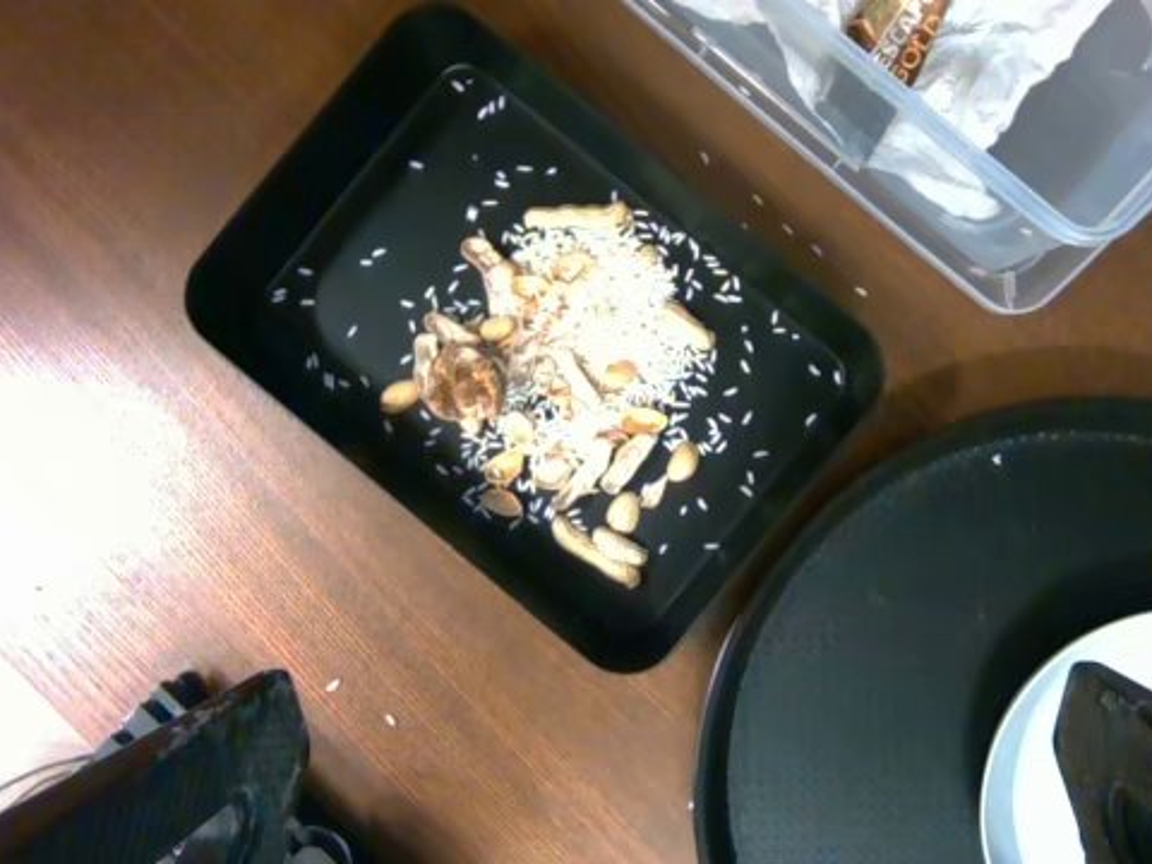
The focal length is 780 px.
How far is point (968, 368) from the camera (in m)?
0.38
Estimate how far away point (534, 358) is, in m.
0.38
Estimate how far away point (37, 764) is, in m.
0.38
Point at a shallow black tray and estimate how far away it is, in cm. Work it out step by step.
Position in the image: (442, 116)
Endpoints: (298, 141), (769, 529)
Apparent span = √((769 − 298)² + (529 − 141)²) = 610 px
Real span ≈ 27.7 cm
Distance = focal length × real span / apparent span = 780 × 27.7 / 610 = 35.4 cm
